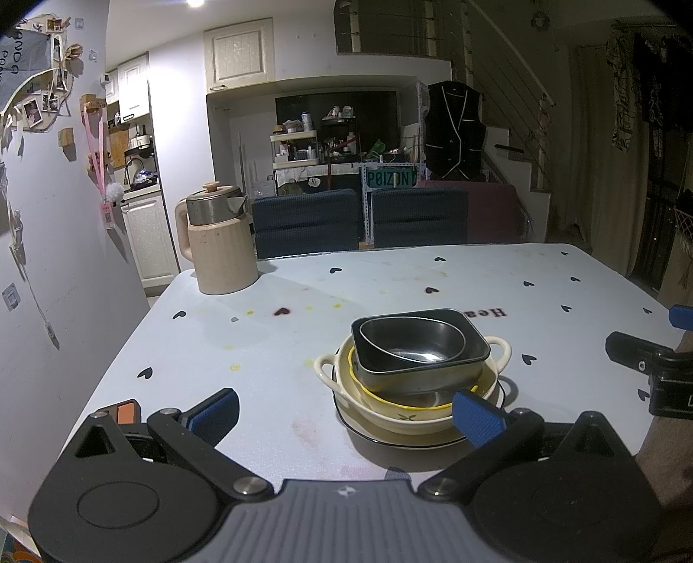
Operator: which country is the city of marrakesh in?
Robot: morocco
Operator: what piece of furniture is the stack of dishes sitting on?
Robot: table
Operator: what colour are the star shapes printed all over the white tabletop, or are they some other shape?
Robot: hearts
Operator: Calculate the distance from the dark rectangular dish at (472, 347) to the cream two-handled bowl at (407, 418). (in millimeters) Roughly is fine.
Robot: 100 millimetres
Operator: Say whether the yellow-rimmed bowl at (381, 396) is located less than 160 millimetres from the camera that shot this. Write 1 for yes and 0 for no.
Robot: 0
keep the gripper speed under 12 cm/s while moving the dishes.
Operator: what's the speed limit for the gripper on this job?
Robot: the gripper should stay under 12 cm/s.
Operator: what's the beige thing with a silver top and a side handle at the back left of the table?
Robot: a kettle or jug
